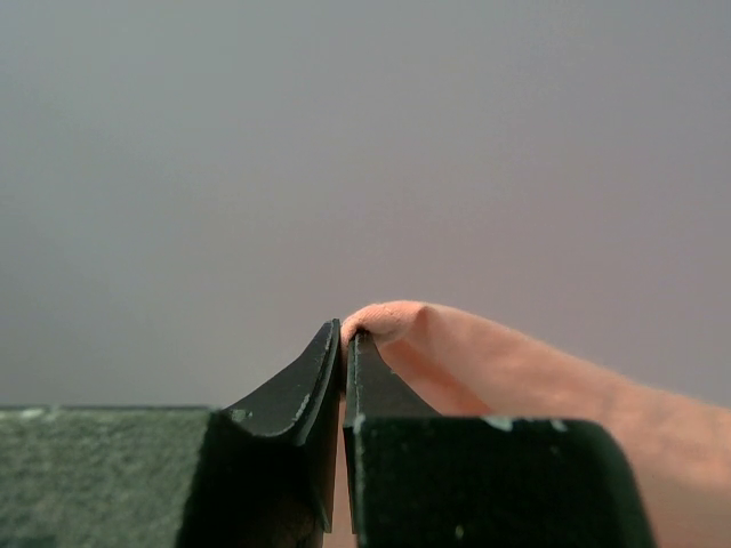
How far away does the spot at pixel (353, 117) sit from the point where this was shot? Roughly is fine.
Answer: 40 cm
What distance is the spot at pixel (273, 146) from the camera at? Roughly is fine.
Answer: 42 cm
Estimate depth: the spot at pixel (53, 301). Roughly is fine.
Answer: 51 cm
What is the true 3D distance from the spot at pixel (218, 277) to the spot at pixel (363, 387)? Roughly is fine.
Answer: 42 cm
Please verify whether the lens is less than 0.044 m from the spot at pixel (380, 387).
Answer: nope
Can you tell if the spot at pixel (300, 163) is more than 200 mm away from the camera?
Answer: yep
